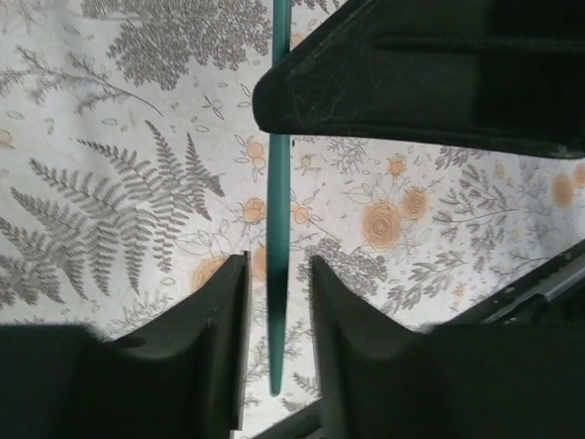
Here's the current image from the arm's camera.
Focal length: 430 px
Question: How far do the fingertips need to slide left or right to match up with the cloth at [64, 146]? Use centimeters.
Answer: 13.1 centimeters to the left

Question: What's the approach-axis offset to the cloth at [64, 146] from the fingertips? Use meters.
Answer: approximately 0.110 meters

